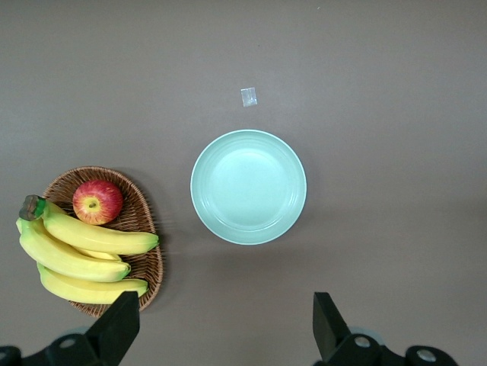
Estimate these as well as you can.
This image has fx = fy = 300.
What left-right and up-down translation of the end effector aligns it with the small pale scrap at (249, 99), leaving depth alone?
right by 0.6 in; up by 7.1 in
How far ahead of the fingertips, in the direction they point, is the small pale scrap at (249, 99)?
around 14.1 in
